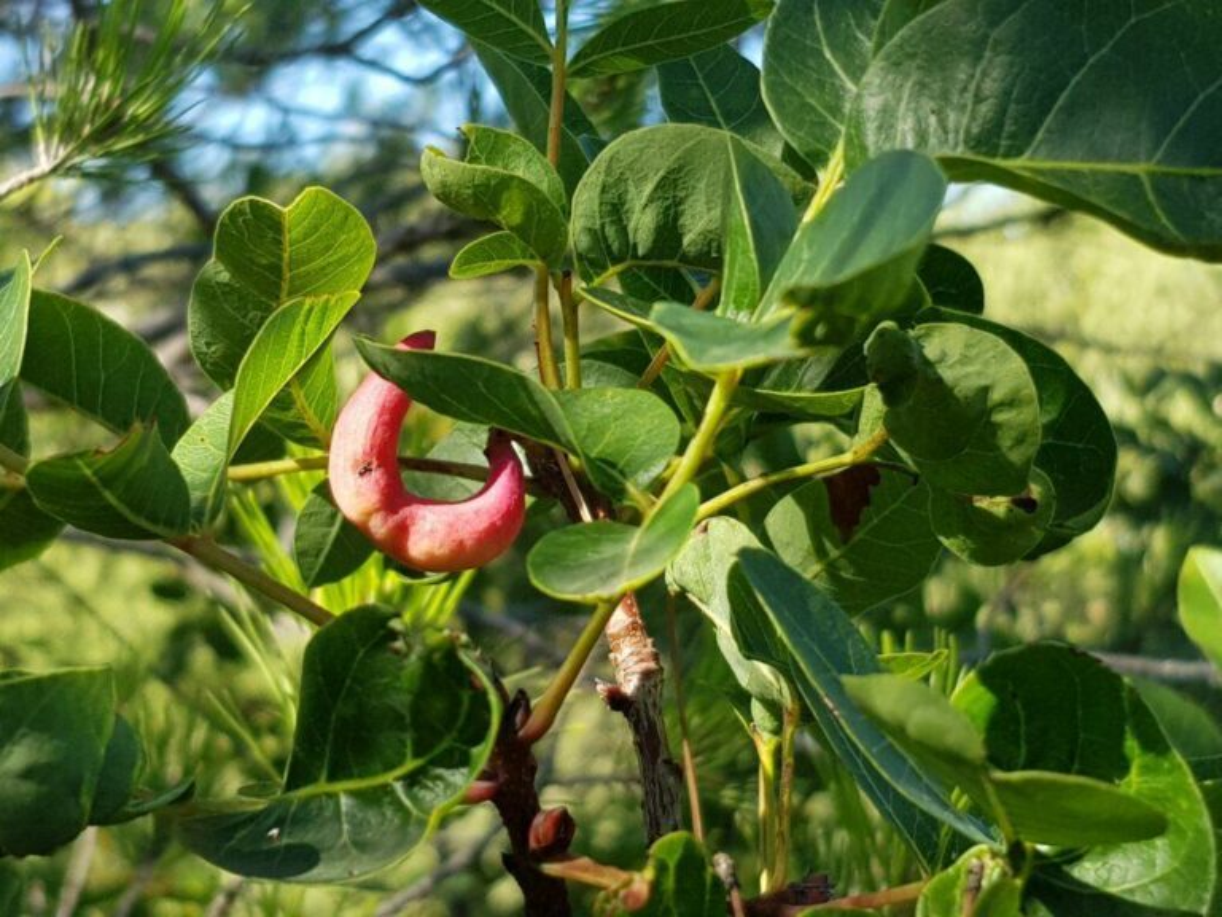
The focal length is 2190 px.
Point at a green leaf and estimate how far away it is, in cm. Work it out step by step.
Pixel: (541, 413)
Edges: (357, 346), (672, 454)
Size in the image = √((672 − 357)² + (454 − 346)²) = 333 px
Real size ≈ 4.5 cm
Depth = focal length × real size ÷ size in the image = 2190 × 4.5 ÷ 333 = 29.6 cm
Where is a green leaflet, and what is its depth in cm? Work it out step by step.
Pixel: (360, 755)
Edges: (249, 873), (459, 650)
Size in the image = √((459 − 249)² + (873 − 650)²) = 306 px
Real size ≈ 4.2 cm
Depth = focal length × real size ÷ size in the image = 2190 × 4.2 ÷ 306 = 30.1 cm
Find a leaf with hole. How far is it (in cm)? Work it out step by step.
Pixel: (858, 535)
Edges: (764, 522), (941, 546)
Size in the image = √((941 − 764)² + (546 − 522)²) = 179 px
Real size ≈ 2.9 cm
Depth = focal length × real size ÷ size in the image = 2190 × 2.9 ÷ 179 = 35.5 cm
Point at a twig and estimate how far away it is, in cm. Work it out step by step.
Pixel: (643, 714)
Edges: (624, 596), (665, 831)
Size in the image = √((665 − 624)² + (831 − 596)²) = 239 px
Real size ≈ 3.9 cm
Depth = focal length × real size ÷ size in the image = 2190 × 3.9 ÷ 239 = 35.7 cm
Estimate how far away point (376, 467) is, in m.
0.323
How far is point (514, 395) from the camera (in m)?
0.292
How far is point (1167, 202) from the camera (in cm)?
27.7
